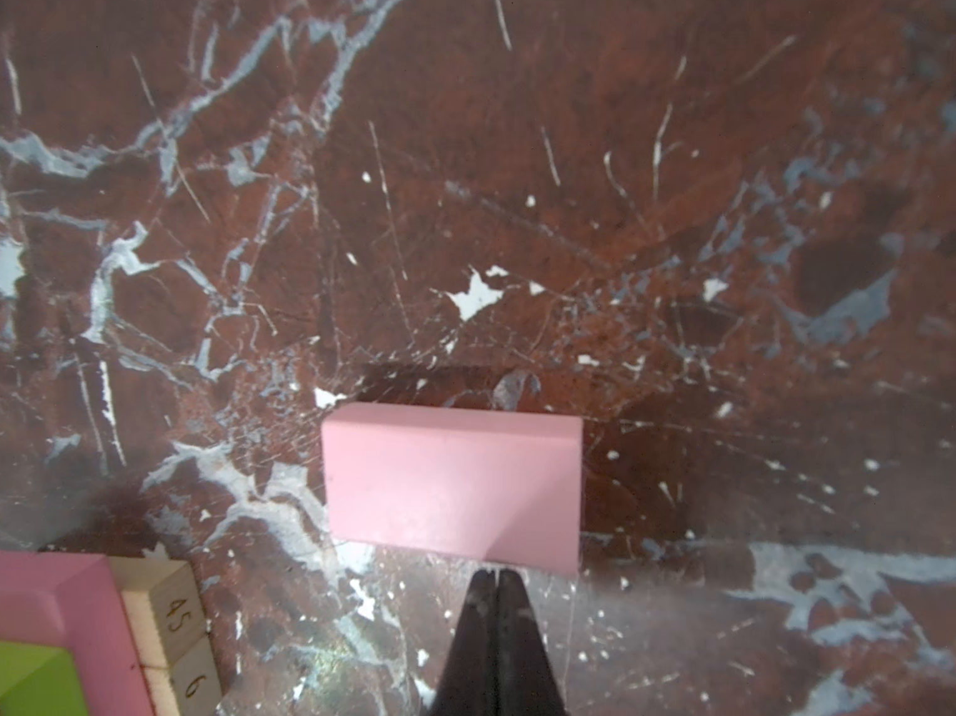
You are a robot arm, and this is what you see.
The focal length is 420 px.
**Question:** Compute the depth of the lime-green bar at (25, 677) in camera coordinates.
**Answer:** Approximately 10.4 centimetres.

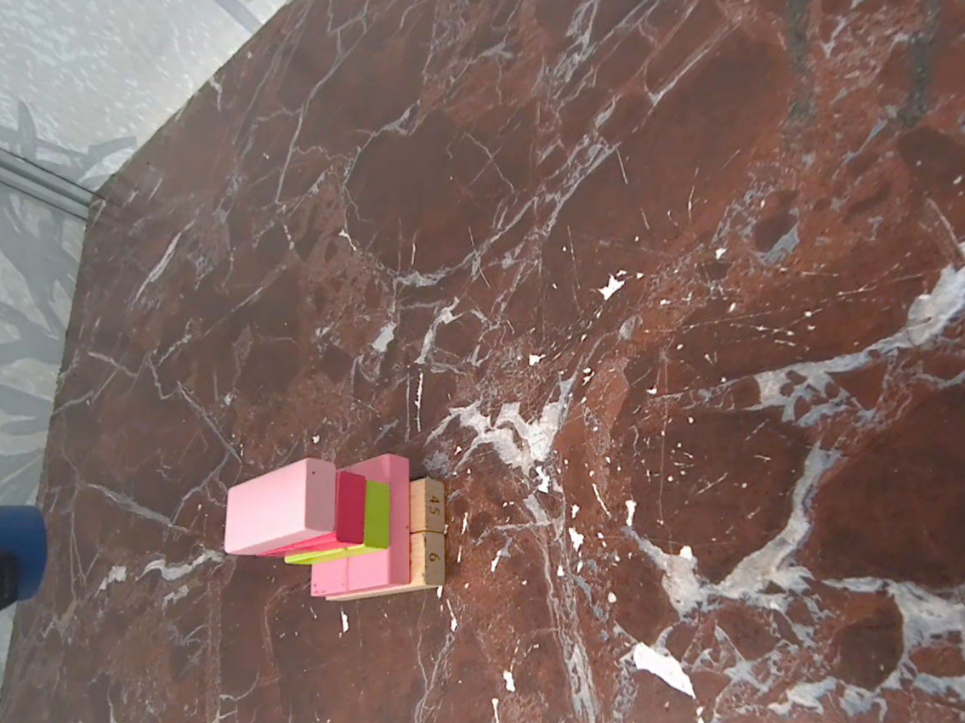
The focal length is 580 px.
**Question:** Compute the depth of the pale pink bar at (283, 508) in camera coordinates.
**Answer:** Approximately 24.8 centimetres.

